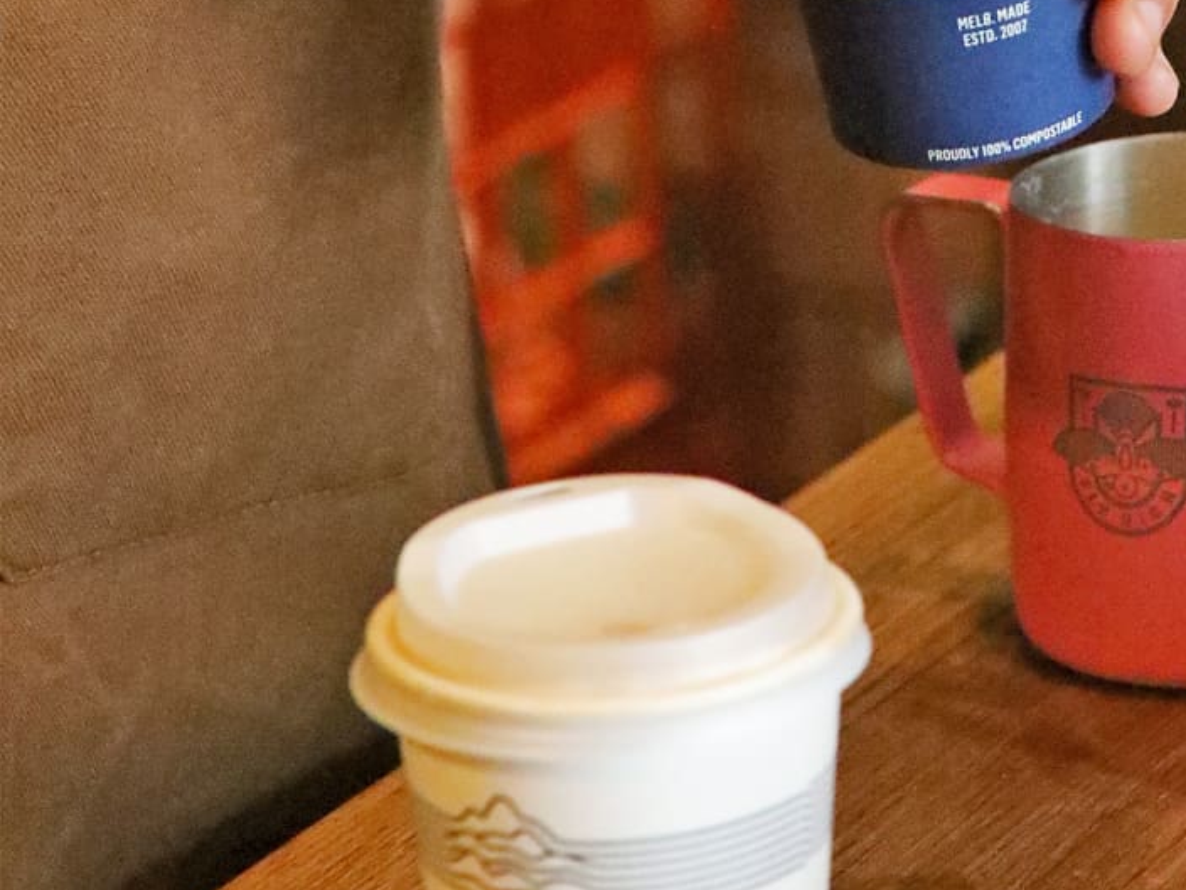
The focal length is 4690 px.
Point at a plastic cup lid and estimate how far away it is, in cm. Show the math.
Position in the image: (610, 590)
Edge pixels: (396, 599), (843, 582)
Span in pixels = sqrt((843 - 396)^2 + (599 - 582)^2) = 447 px
Real span ≈ 7.3 cm
Depth = focal length * real span / span in pixels = 4690 * 7.3 / 447 = 76.6 cm
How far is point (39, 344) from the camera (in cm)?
92.5
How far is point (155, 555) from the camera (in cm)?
95.0
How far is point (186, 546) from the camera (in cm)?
95.4
